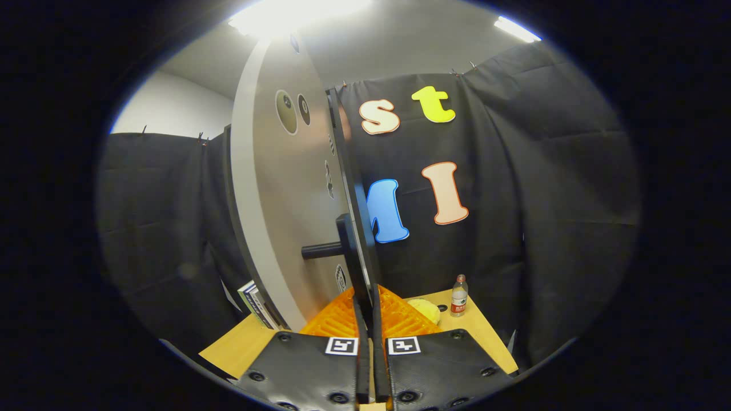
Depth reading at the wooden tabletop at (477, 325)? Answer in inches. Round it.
18

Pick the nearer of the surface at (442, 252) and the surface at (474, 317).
surface at (474, 317)

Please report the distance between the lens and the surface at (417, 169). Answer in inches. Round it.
31

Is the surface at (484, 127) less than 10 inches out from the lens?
nope

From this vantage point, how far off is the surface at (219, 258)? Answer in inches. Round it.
33

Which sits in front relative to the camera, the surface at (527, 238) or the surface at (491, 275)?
surface at (527, 238)

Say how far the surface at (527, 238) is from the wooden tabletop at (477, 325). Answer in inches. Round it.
20

